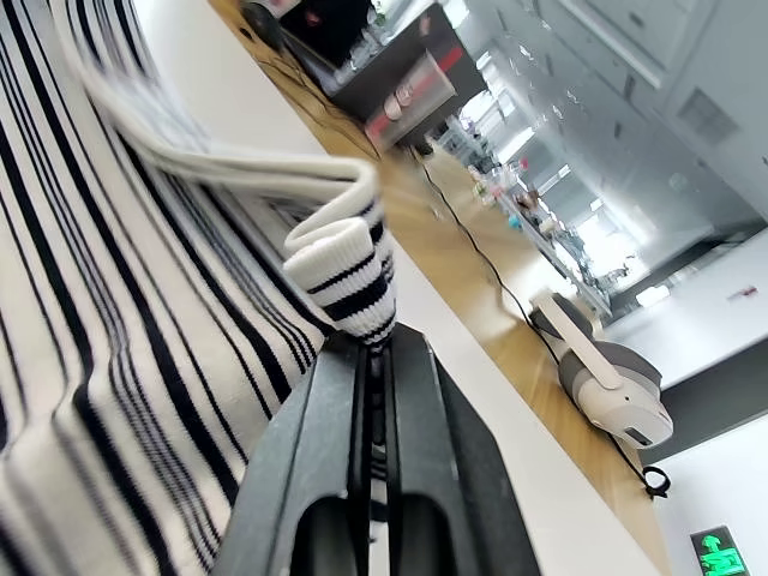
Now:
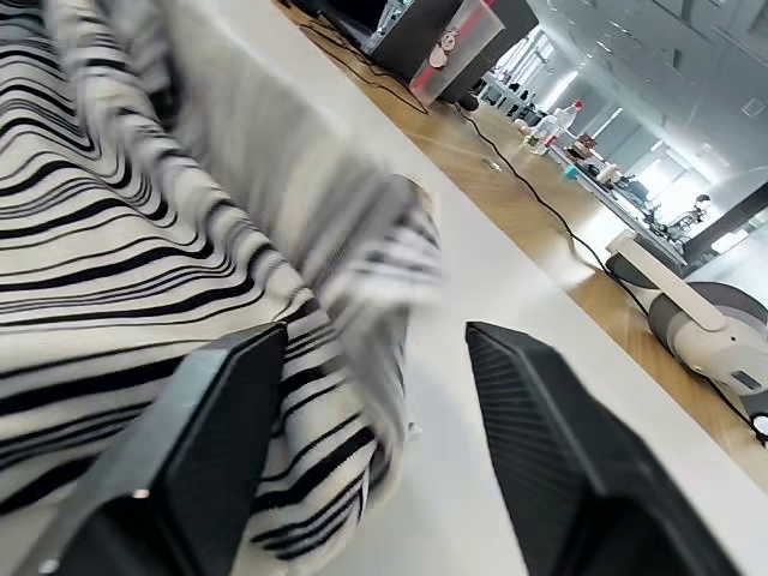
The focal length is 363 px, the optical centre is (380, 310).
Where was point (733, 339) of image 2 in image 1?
[627, 398]
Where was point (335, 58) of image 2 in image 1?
[291, 98]
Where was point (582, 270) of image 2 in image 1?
[504, 321]
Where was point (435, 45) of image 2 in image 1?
[392, 97]
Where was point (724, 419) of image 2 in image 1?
[617, 472]
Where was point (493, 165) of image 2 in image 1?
[437, 214]
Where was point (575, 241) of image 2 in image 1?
[503, 292]
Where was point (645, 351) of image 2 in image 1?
[549, 402]
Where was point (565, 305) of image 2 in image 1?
[479, 357]
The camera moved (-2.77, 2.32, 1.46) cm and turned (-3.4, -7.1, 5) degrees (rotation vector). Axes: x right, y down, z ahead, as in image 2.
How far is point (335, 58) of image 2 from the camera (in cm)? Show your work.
Same point in image 1: (291, 98)
Lens distortion: small
Without the rotation = (291, 98) rotated by (3.4, 7.1, -5) degrees = (316, 81)
Parallax in y = 81 - 58 = 23 px
Pixels from centre = 81 - 310 = -229 px
Depth = (focal length × move down - pixels from centre × move ahead) / parallax = (363 × 2.32 - (-229) × 1.46) / 23 = (842.16 - (-334.34)) / 23 = 1176.5 / 23 = 51.2 cm
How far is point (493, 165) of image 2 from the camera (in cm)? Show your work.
Same point in image 1: (437, 214)
Lens distortion: small
Without the rotation = (437, 214) rotated by (3.4, 7.1, -5) degrees = (476, 181)
Parallax in x = 476 - 493 = -17 px
Pixels from centre = 476 - 380 = 96 px
Depth = (focal length × move right - pixels from centre × move ahead) / parallax = (363 × (-2.77) - 96 × 1.46) / (-17) = (-1005.51 - 140.16) / (-17) = -1145.67 / (-17) = 67.4 cm
